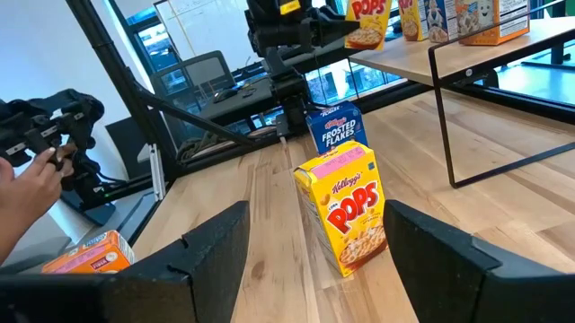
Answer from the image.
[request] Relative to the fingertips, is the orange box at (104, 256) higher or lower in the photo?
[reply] lower
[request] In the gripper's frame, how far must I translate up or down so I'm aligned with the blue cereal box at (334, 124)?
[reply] 4.0 centimetres down
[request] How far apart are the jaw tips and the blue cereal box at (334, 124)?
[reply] 32.1 centimetres
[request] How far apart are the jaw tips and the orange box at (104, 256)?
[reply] 26.6 centimetres
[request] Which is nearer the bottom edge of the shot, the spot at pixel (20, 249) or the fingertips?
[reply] the spot at pixel (20, 249)
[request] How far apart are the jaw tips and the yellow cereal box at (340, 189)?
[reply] 16.9 centimetres
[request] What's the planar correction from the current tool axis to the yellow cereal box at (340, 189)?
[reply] 3.3 centimetres to the right; 6.5 centimetres down
